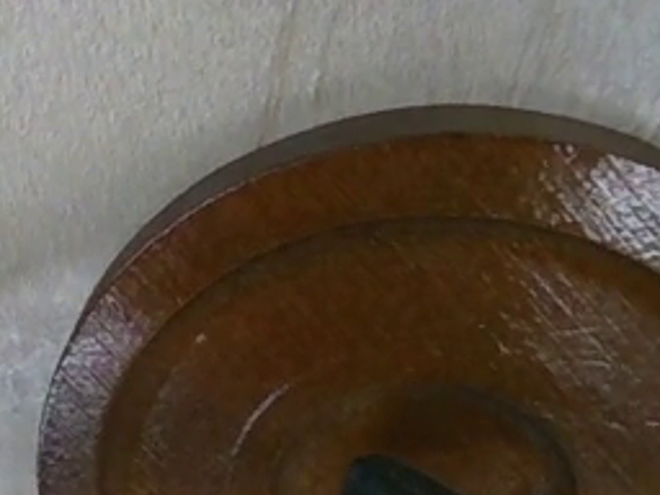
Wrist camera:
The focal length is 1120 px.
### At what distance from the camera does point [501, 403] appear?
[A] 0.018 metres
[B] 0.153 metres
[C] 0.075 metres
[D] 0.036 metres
B

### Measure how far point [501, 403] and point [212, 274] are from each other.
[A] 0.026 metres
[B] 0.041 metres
B

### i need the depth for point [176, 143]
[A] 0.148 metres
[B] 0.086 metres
A

